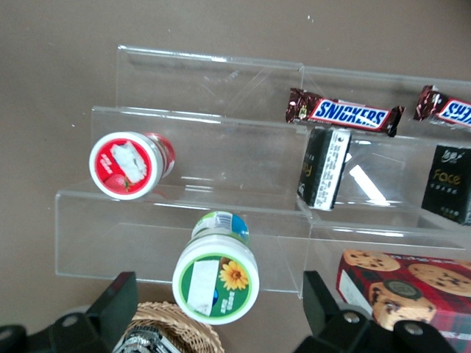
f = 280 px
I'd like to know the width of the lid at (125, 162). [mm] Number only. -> 57
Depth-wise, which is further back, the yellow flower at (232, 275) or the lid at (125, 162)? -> lid
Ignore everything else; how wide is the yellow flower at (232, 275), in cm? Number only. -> 1.4
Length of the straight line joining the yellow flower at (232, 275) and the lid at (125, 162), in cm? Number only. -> 12.2
